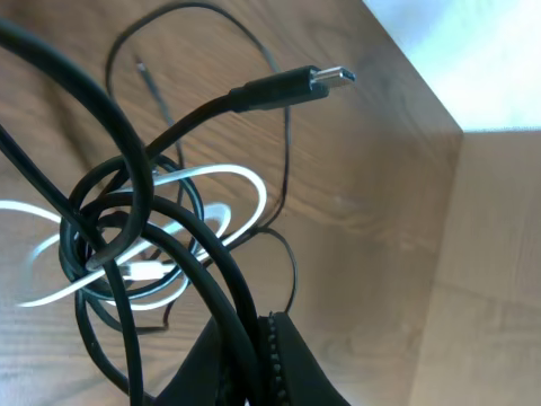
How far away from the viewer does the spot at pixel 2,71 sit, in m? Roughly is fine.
0.24 m
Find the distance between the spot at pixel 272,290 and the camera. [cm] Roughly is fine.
49 cm
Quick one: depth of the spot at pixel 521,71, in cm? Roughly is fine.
69 cm
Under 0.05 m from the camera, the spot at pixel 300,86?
No
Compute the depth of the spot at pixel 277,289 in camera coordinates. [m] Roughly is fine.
0.50 m
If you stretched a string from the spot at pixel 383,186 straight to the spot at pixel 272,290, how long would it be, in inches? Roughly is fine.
13 in
